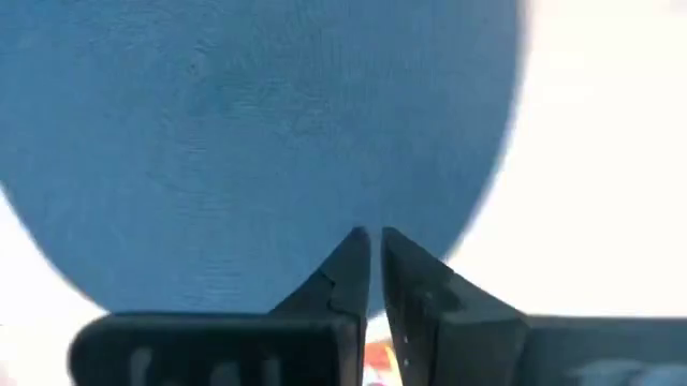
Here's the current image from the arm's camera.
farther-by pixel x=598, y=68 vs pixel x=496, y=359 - 12.4 cm
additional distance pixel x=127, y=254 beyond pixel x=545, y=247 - 5.9 cm
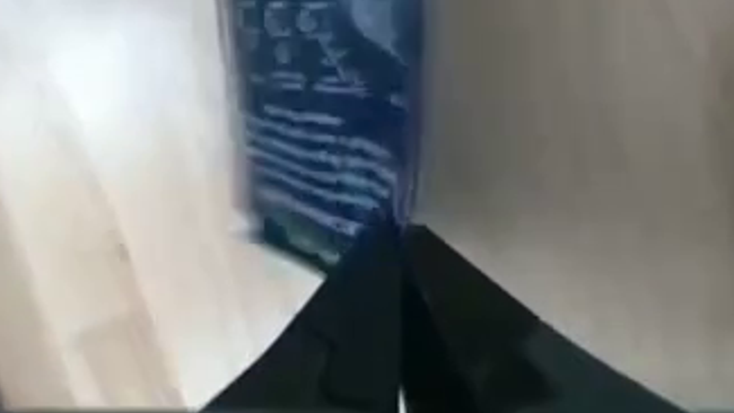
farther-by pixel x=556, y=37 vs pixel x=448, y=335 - 2.7 cm
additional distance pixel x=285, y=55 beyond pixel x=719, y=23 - 2.4 cm
